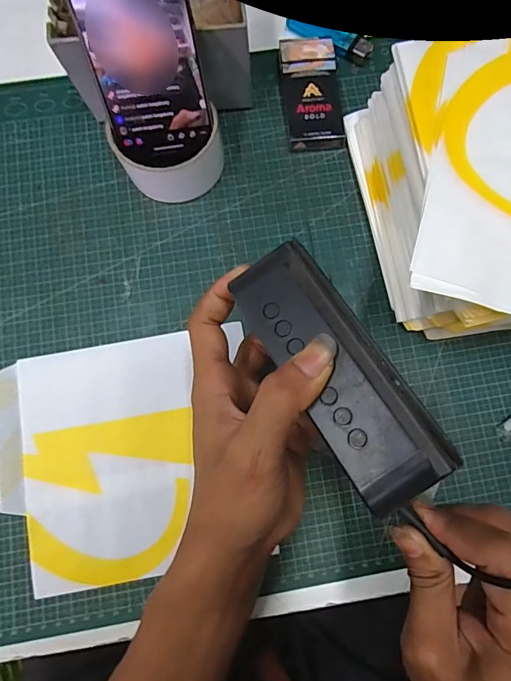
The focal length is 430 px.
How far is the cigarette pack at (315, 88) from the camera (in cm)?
38.0
